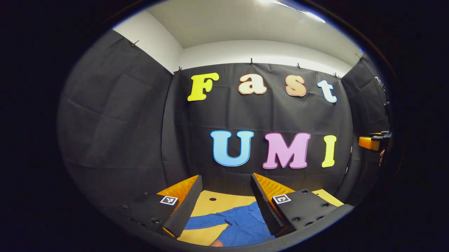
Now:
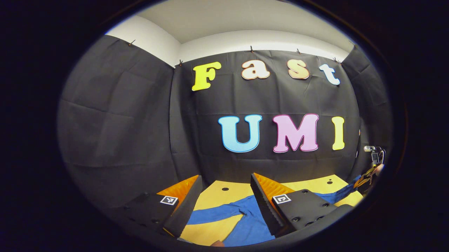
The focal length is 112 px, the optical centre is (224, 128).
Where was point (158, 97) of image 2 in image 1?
[154, 103]
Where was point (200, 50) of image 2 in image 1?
[201, 59]
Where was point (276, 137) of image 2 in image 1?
[266, 154]
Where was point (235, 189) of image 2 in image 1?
[222, 200]
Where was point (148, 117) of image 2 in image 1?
[142, 123]
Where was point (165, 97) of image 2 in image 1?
[160, 104]
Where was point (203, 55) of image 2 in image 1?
[203, 63]
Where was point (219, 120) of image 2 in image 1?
[212, 134]
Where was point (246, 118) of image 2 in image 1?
[238, 134]
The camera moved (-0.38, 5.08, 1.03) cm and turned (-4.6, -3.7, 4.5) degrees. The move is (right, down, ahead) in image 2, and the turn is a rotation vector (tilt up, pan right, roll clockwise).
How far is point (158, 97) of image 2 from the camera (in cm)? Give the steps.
In image 1: (154, 103)
Lens distortion: too large to triangulate
Estimated depth ≈ 91.6 cm
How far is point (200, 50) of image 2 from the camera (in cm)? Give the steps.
In image 1: (201, 59)
Lens distortion: too large to triangulate
Estimated depth ≈ 111.0 cm
